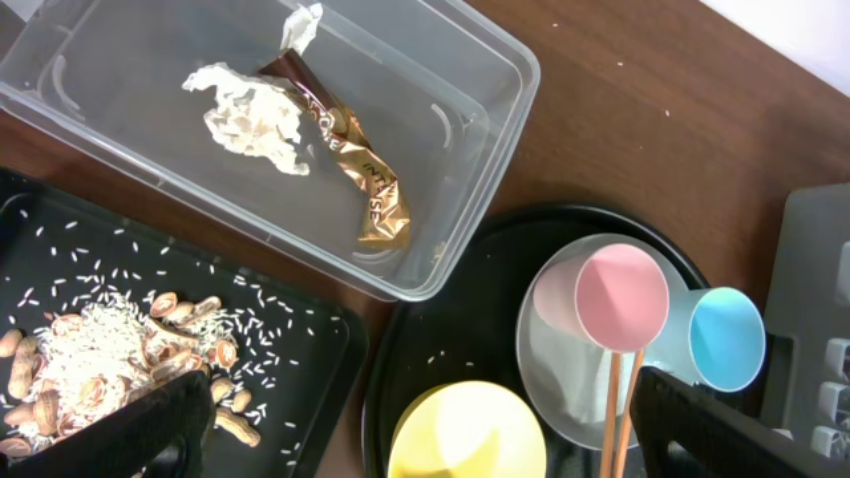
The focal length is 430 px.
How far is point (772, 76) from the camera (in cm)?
49.9
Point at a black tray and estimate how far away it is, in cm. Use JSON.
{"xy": [306, 398], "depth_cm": 32.5}
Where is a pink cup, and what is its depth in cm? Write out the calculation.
Location: (600, 292)
Edge pixels: (587, 340), (621, 244)
Size in the image = √((621 - 587)² + (340 - 244)²) = 102 px
Real size ≈ 7.4 cm
Distance = focal length · real size / size in the image = 430 · 7.4 / 102 = 31.2 cm
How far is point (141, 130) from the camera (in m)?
0.31
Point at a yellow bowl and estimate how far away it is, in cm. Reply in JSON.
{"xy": [468, 436], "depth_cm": 35.0}
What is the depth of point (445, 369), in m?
0.35
